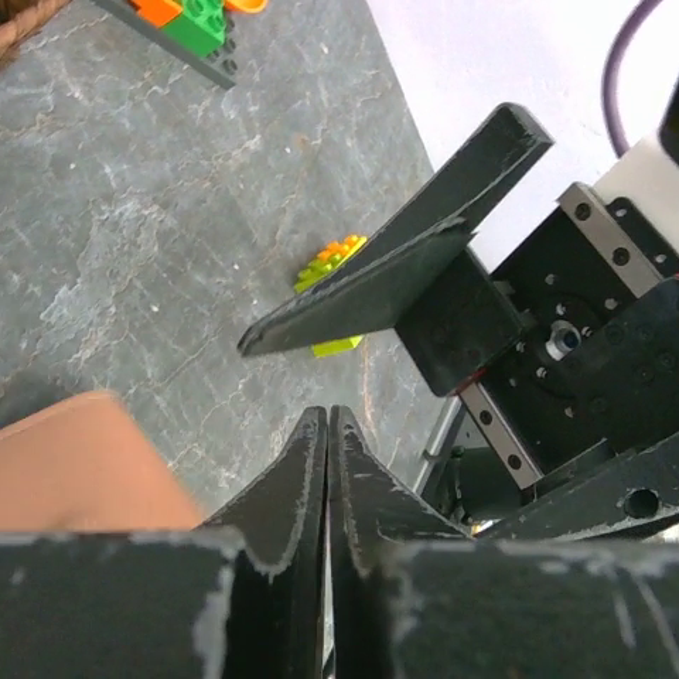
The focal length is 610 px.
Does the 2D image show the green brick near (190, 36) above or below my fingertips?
The green brick near (190, 36) appears above the fingertips in the 2D image.
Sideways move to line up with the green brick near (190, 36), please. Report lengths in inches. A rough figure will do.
3 inches to the left, more or less.
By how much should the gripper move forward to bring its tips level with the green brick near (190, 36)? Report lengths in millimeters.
Still 269 millimeters.
